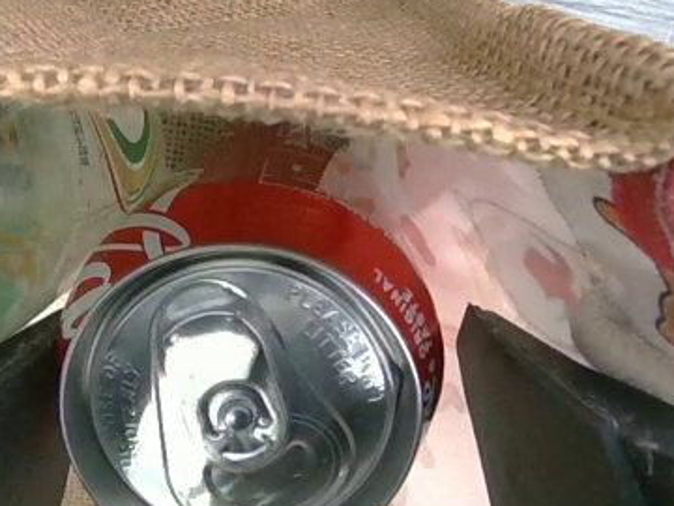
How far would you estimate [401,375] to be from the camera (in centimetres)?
11.5

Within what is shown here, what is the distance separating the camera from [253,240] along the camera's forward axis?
0.359 feet

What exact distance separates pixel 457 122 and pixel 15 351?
3.23 inches

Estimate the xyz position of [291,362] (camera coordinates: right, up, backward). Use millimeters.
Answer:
(-7, -17, -113)

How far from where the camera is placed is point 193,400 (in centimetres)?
11.2

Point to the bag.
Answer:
(257, 25)

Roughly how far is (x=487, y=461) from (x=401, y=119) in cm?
8.5

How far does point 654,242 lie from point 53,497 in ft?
0.34

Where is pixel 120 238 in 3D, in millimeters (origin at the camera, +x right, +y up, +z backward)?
(-34, 2, -115)

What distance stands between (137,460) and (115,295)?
27 mm

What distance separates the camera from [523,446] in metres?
0.12

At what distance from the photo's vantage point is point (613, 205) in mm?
81

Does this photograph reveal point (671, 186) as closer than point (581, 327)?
Yes

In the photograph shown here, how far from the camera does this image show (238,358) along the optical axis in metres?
0.11

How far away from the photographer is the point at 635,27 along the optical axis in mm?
219

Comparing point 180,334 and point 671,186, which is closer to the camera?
point 671,186

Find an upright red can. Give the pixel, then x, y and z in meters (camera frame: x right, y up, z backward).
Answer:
(242, 407), at (-0.015, -0.024, -0.113)

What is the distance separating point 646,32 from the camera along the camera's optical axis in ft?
0.72
